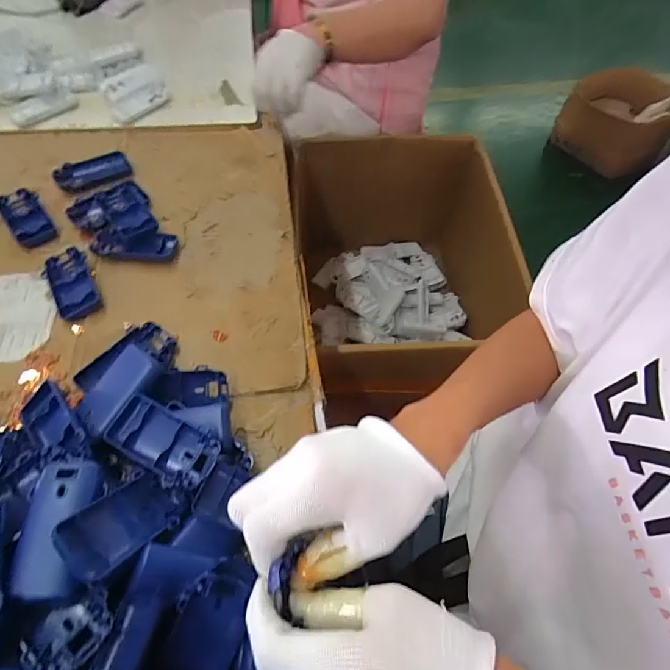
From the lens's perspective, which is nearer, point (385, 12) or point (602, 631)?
point (602, 631)

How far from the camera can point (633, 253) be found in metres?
0.29

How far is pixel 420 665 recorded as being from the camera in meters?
0.21

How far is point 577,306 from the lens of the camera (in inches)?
13.73

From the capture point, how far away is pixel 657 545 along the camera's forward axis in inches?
9.31

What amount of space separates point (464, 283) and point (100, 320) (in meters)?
0.70

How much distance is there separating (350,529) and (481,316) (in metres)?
0.78

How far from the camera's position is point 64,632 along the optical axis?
300mm

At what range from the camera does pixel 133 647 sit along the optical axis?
1.015ft

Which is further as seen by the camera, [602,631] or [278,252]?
[278,252]

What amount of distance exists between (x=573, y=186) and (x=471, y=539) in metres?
1.55

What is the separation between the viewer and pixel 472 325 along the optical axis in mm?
949

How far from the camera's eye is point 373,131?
88.6 centimetres

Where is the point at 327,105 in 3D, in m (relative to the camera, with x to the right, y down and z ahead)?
(-0.013, -0.410, 0.813)

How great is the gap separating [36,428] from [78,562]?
0.504 ft

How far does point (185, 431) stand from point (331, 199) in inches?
25.06

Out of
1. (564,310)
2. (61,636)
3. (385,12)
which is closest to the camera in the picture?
(61,636)

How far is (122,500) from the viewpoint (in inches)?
13.56

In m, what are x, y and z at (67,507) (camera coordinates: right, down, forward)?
(-0.187, 0.121, 0.320)

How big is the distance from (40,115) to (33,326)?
0.38 m

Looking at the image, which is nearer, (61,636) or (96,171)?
(61,636)

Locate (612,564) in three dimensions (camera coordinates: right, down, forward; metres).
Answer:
(0.166, 0.137, 0.270)

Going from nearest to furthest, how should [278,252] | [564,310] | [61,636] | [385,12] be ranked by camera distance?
[61,636]
[564,310]
[278,252]
[385,12]
